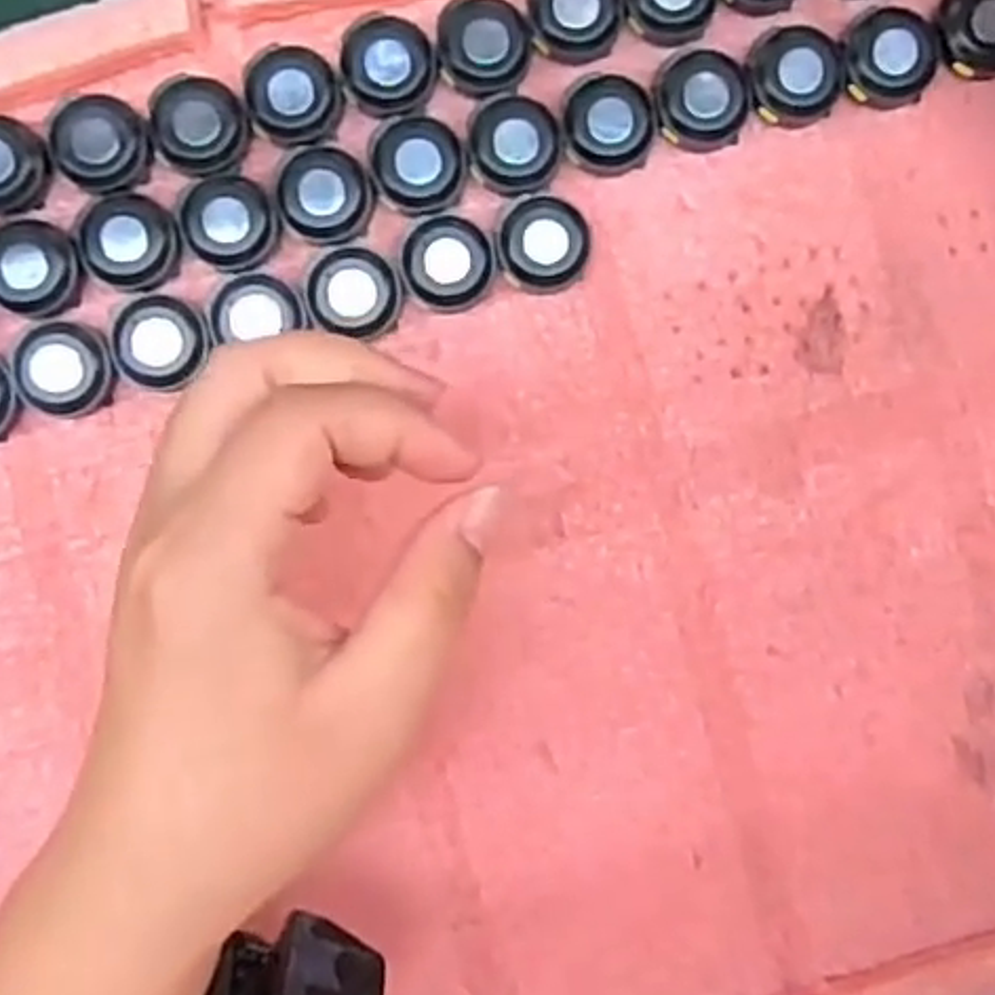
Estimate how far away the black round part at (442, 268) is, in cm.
36.9
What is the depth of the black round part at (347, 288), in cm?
36.7
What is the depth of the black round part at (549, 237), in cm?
37.1
